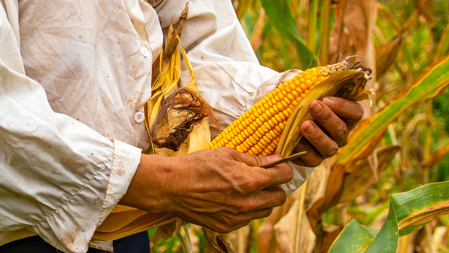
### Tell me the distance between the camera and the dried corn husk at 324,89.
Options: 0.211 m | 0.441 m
0.441 m

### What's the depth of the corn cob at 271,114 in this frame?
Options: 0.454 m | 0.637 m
0.454 m

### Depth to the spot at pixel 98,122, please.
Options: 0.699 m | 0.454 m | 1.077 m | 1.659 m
0.454 m

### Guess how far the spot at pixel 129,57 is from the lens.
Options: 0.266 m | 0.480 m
0.480 m

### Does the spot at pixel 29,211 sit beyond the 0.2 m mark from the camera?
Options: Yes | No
Yes

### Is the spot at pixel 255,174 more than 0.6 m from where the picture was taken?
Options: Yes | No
No

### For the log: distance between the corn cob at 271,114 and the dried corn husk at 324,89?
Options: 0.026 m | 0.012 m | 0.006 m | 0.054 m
0.054 m

